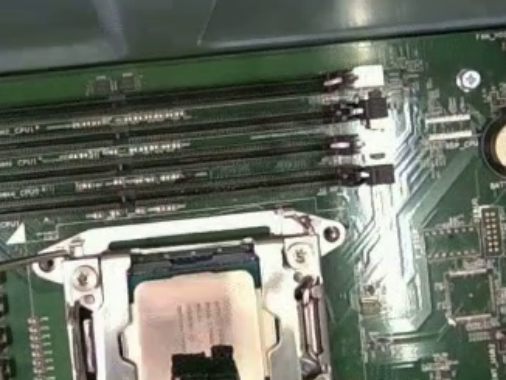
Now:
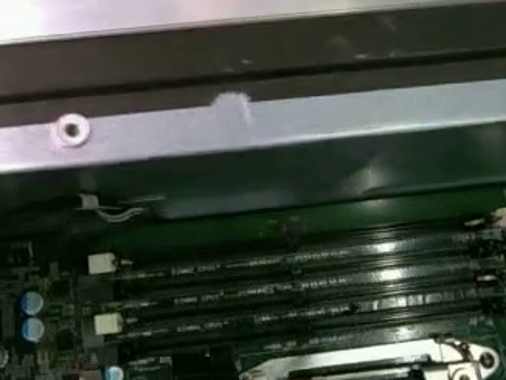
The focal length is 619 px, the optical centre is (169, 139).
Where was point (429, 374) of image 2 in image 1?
[260, 247]
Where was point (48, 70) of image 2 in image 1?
moved
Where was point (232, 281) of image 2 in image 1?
[51, 144]
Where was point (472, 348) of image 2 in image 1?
[315, 221]
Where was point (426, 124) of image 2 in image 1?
out of view
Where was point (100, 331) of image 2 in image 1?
out of view
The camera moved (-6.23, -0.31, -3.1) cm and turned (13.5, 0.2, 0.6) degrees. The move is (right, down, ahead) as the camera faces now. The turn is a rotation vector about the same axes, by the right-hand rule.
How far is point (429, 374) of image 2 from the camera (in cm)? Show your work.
Match in image 1: (260, 247)
Lens distortion: small
Corrected for the turn = (260, 247) rotated by (-13.5, -0.2, -0.6) degrees = (266, 406)
Disparity in x = 266 - 429 = -163 px
Pixels from centre = 266 - 169 = 97 px
Depth = (focal length * move right - pixels from centre * move ahead) / disparity = (619 * (-6.23) - 97 * (-3.1)) / (-163) = (-3856.37 - (-300.7)) / (-163) = -3555.67 / (-163) = 21.8 cm
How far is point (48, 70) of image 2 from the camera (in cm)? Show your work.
Match in image 1: it moved, so can't triangulate
Depth by eye: about 8.9 cm
